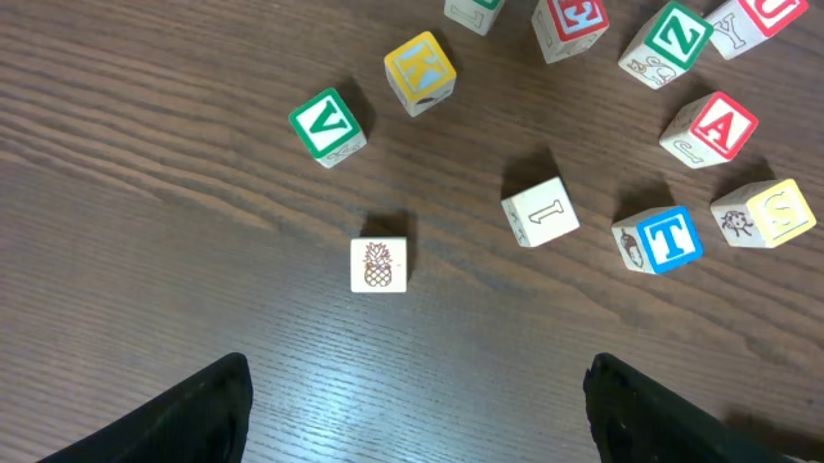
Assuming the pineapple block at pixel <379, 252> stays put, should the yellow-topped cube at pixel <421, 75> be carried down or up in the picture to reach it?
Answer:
Down
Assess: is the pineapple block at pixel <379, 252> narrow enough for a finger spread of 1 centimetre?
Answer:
No
